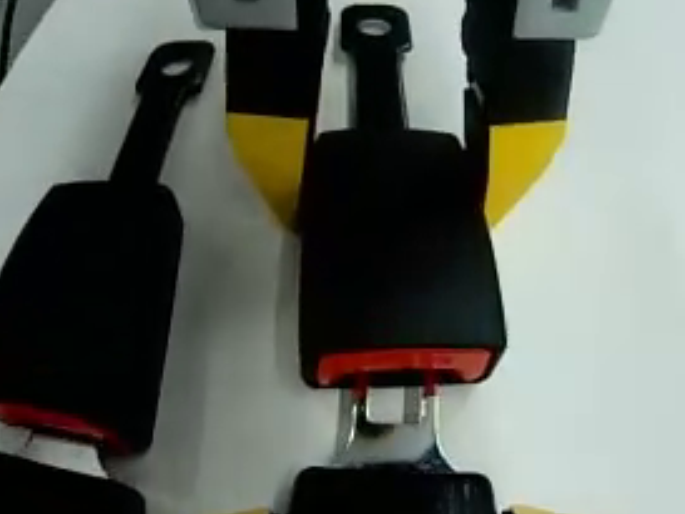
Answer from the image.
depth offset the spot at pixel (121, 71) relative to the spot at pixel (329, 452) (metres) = 0.070
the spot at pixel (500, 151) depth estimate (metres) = 0.131
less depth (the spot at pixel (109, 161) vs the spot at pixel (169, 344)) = spot at pixel (169, 344)
